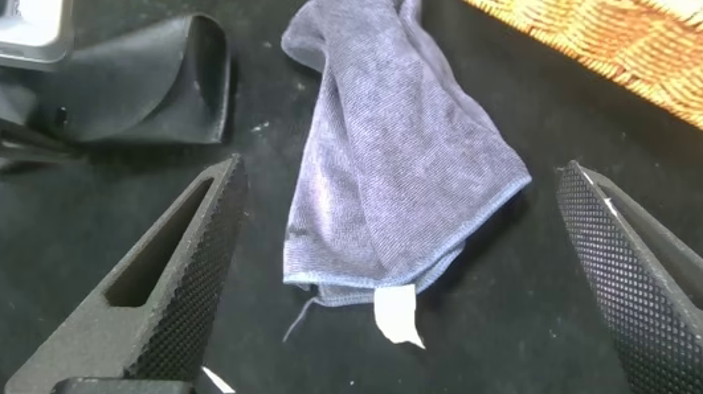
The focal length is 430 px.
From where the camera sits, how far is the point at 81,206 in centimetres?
27.7

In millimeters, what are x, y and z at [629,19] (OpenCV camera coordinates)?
(134, -86, 199)

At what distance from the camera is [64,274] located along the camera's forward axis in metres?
0.268

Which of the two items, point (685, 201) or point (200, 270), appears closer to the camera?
point (200, 270)

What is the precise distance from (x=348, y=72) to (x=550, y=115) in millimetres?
118

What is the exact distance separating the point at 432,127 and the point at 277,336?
0.142 metres

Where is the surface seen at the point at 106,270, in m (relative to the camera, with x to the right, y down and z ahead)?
(-0.147, 0.044, 0.264)

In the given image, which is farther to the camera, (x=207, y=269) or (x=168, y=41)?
(x=168, y=41)

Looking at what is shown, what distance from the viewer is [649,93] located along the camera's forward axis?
0.229m

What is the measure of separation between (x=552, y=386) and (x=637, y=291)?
0.152 metres

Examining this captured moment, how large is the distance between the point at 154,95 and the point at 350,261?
0.146 meters

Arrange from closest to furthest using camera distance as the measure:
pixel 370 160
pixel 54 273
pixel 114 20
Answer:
pixel 370 160, pixel 54 273, pixel 114 20

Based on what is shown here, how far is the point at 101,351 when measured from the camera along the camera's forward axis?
72mm

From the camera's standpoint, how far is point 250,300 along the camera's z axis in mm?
247

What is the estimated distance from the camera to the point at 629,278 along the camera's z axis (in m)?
0.090

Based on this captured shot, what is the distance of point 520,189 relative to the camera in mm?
235

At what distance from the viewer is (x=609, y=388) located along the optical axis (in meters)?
0.207
